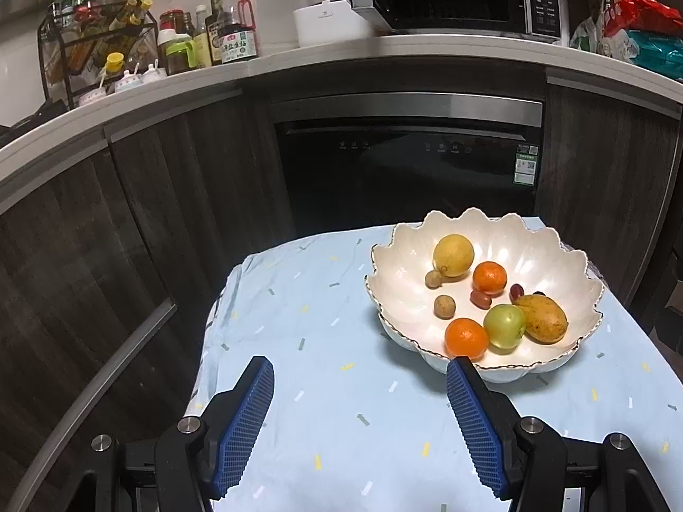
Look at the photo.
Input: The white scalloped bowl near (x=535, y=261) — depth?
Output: The white scalloped bowl near (x=535, y=261) sits about 15.8 inches away.
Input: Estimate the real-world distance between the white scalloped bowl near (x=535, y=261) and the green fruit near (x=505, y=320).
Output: Around 5.9 inches.
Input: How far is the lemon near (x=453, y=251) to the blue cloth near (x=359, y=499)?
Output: roughly 12.0 inches
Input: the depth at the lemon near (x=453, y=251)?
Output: Looks like 15.7 inches.
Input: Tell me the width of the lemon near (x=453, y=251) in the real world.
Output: About 2.1 inches, judging by the image.
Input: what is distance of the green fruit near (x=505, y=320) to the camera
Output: It's about 12.0 inches away.
